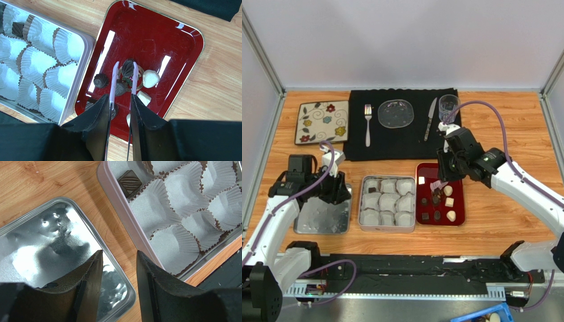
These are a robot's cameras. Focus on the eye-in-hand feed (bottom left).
### How much approach distance remains between the fingertips and the dark square chocolate located at x=130, y=179?
10.5 cm

### Tell me the sideways distance I'd have to cover to line up with the dark square chocolate located at x=130, y=179.
right 1.2 cm

